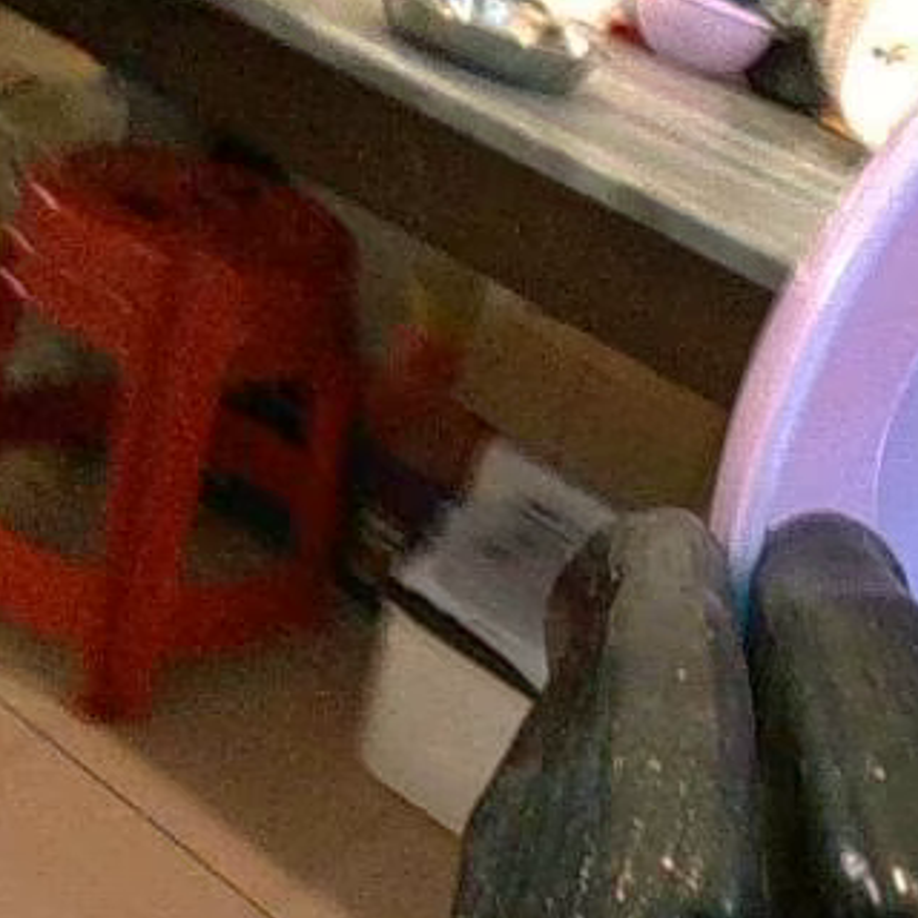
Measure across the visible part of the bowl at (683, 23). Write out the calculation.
Real size ~ 12.5 cm
Endpoints: (635, 4), (760, 54)
Apparent size = sqrt((760 - 635)**2 + (54 - 4)**2) = 135 px
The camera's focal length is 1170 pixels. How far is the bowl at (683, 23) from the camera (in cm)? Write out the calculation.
Distance from the camera = focal length * real size / apparent size = 1170 * 12.5 / 135 = 108.3 cm
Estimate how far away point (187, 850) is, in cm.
103.5
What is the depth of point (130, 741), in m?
1.117
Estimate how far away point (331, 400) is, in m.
1.171
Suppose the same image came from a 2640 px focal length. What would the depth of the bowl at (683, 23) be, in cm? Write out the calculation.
Distance from the camera = focal length * real size / apparent size = 2640 * 12.5 / 135 = 244.4 cm
